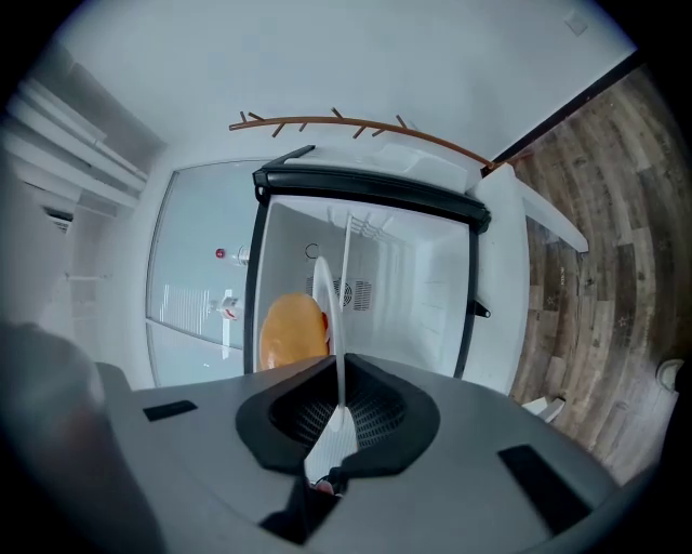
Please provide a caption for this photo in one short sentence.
A wide-angle camera looks past a gripper into an open, white-lined compartment beside a rounded orange-tan object.
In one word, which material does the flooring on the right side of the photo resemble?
Wood
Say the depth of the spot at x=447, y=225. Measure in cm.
30.9 cm or so.
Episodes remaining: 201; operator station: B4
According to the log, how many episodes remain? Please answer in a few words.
201 episodes
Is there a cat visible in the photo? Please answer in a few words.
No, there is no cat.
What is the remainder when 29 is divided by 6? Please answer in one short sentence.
The remainder is 5.
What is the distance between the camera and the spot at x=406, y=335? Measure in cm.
48.2 cm.
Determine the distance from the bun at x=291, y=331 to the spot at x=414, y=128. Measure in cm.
Somewhere around 113.2 cm.
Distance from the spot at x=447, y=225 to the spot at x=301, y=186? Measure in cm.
I get 30.2 cm.
